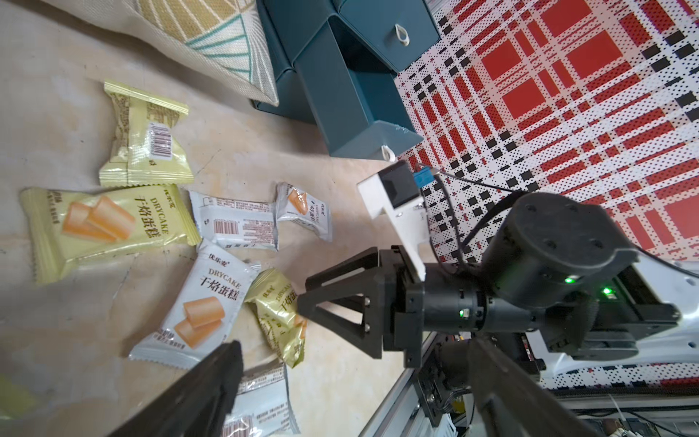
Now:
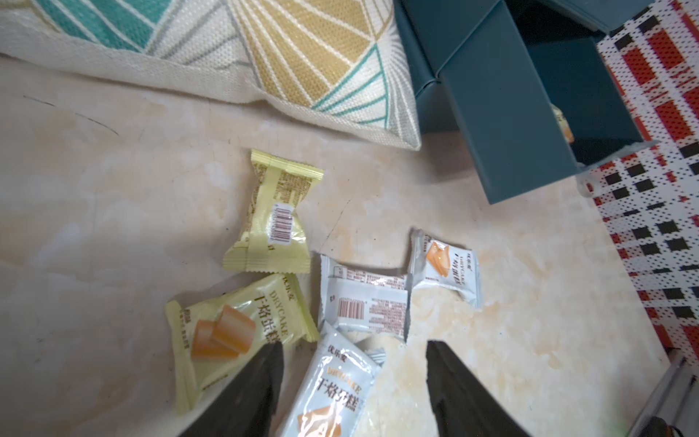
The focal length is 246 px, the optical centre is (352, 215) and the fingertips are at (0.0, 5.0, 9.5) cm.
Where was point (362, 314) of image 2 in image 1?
[237, 230]
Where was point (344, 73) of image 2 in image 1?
[215, 25]
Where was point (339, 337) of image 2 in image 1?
[218, 249]
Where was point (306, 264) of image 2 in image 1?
[183, 180]
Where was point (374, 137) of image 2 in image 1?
[241, 89]
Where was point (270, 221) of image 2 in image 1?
[148, 137]
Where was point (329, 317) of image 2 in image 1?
[206, 235]
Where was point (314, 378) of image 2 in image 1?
[197, 277]
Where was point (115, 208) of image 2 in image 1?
out of view
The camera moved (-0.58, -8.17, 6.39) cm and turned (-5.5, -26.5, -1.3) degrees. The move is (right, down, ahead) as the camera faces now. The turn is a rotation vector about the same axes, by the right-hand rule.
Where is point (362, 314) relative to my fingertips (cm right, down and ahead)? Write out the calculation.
In image 1: (237, 230)
Lens distortion: small
Corrected for the turn = (237, 230) rotated by (5.5, 26.5, 1.3) degrees = (358, 205)
Disparity in y = 205 - 314 = -109 px
Pixels from centre = 205 - 215 = -10 px
Depth = (focal length · move down - pixels from centre · move ahead) / disparity = (246 · (-8.17) - (-10) · 6.39) / (-109) = (-2009.82 - (-63.9)) / (-109) = -1945.92 / (-109) = 17.9 cm
Right of the camera ≈ 0.7 cm
Down from the camera ≈ 6.7 cm
Offset = (right, down, depth) - fingertips = (0.7, 6.7, 17.9) - (0.0, 5.0, 9.5) = (0.7, 1.7, 8.4) cm
Is that point where the fingertips would close? no
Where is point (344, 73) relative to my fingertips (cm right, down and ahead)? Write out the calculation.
In image 1: (215, 25)
Lens distortion: small, but non-square pixels can throw off triangulation
Estimated depth ≈ 13.2 cm
Right of the camera ≈ -0.5 cm
Down from the camera ≈ -7.1 cm
Offset = (right, down, depth) - fingertips = (-0.5, -7.1, 13.2) - (0.0, 5.0, 9.5) = (-0.5, -12.1, 3.7) cm
Is that point where the fingertips would close? no
